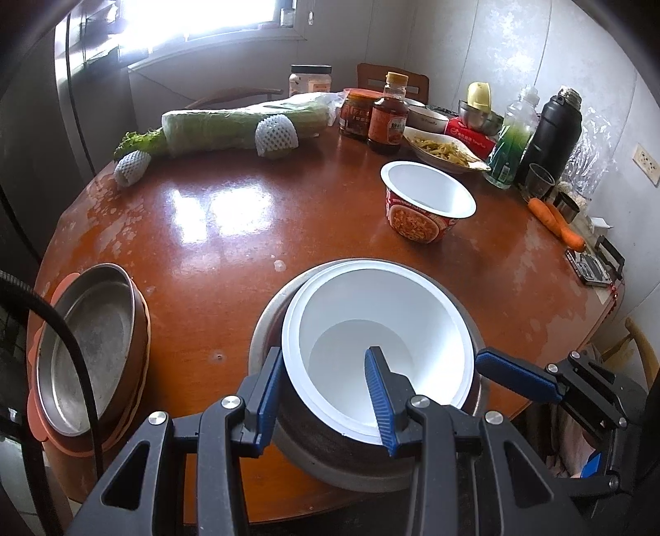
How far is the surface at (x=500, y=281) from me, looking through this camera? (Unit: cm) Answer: 24.1 cm from the camera.
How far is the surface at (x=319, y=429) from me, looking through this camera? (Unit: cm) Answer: 11.0 cm from the camera.
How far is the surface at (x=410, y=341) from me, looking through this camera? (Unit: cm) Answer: 16.6 cm from the camera.
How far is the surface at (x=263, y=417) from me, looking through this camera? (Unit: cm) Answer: 7.4 cm from the camera.
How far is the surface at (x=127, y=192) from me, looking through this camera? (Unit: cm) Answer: 28.6 cm from the camera.
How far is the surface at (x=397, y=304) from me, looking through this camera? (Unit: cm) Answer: 16.3 cm from the camera.
